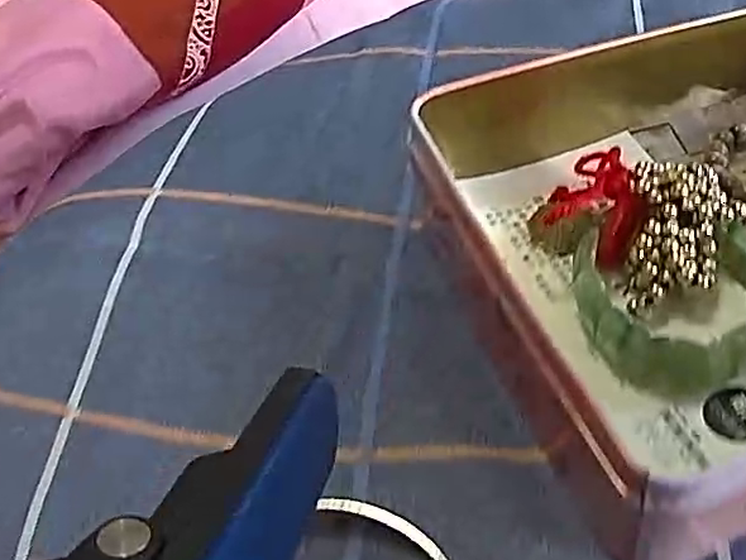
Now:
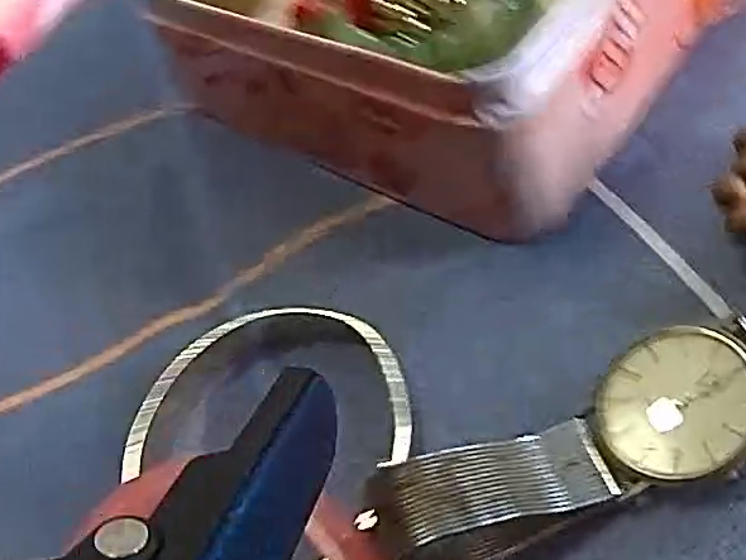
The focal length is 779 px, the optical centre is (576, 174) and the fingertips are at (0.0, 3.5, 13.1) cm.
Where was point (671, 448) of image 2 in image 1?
out of view
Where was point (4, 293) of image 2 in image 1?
[171, 313]
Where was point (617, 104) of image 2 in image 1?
out of view
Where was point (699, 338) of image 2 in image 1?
out of view
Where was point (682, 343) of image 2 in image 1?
out of view
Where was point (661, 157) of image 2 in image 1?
out of view
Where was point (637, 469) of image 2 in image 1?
out of view
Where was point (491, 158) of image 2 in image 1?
[639, 526]
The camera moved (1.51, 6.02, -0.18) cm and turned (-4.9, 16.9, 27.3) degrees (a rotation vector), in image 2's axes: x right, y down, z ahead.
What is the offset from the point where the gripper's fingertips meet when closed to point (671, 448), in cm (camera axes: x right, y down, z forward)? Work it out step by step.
In image 1: out of view, so can't triangulate
Depth ~ 12.7 cm
Right of the camera ~ 1.6 cm
Down from the camera ~ 4.7 cm
From the fingertips = (right, down, depth) - fingertips = (1.6, 4.7, 12.7) - (0.0, 3.5, 13.1) = (1.6, 1.2, -0.4) cm
Would closing now pinch that exact spot? maybe
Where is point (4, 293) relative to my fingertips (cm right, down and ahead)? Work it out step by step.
In image 1: (171, 313)
Lens distortion: too large to triangulate
Depth ~ 17.9 cm
Right of the camera ~ -16.6 cm
Down from the camera ~ 3.5 cm
From the fingertips = (right, down, depth) - fingertips = (-16.6, 3.5, 17.9) - (0.0, 3.5, 13.1) = (-16.6, 0.0, 4.8) cm
Would closing now pinch that exact spot? no
